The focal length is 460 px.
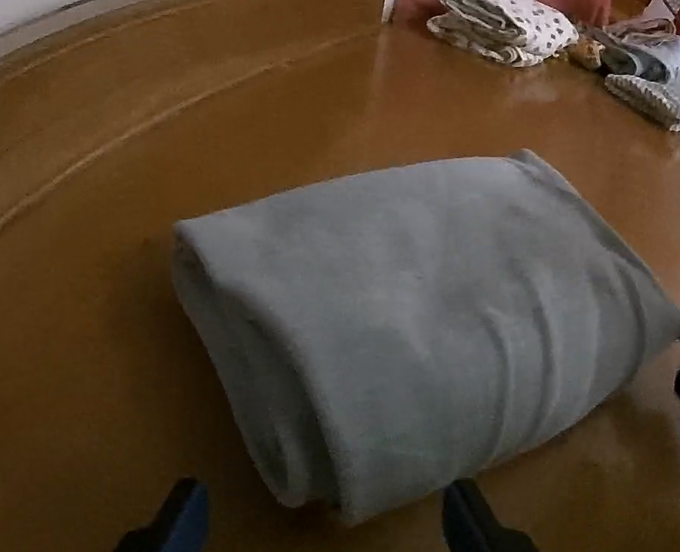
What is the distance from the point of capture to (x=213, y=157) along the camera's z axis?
0.895ft

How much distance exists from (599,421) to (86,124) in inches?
12.62

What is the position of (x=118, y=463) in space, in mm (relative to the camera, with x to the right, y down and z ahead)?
(-78, 63, 139)

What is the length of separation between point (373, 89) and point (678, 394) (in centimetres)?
32.2

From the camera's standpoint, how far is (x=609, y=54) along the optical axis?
0.585m

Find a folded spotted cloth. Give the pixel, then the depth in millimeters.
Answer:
(499,23), 468 millimeters

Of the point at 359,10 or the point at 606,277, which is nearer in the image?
the point at 606,277

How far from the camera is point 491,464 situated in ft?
0.470

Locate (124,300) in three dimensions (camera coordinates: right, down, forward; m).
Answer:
(-0.095, 0.008, 0.190)

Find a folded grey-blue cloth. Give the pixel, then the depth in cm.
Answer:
[416, 331], 13.6 cm

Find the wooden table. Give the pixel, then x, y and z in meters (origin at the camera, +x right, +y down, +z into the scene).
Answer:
[4,316], at (-0.158, 0.011, 0.176)

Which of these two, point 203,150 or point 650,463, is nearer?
point 650,463

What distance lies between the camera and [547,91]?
470 mm

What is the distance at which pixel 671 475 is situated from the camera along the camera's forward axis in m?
0.158

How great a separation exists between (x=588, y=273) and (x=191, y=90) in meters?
0.288

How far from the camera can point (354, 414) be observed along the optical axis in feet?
0.380

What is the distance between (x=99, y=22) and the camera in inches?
8.76

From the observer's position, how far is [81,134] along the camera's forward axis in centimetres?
24.4

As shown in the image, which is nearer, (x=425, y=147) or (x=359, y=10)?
(x=425, y=147)

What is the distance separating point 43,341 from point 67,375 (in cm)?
2.4
